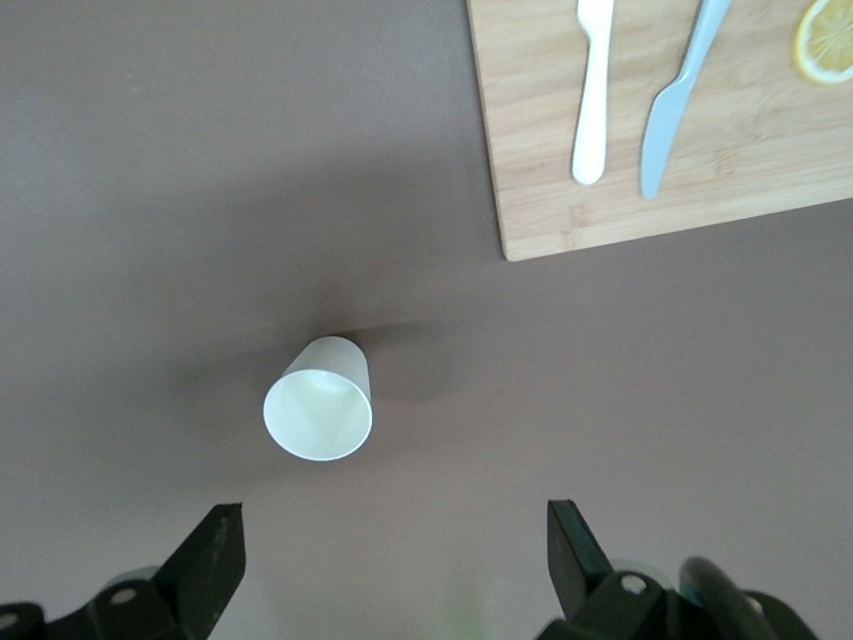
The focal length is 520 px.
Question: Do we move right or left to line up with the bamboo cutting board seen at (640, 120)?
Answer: Right

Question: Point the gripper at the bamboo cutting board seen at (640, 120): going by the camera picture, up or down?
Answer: Up

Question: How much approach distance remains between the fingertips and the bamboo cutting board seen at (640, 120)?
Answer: 0.215m

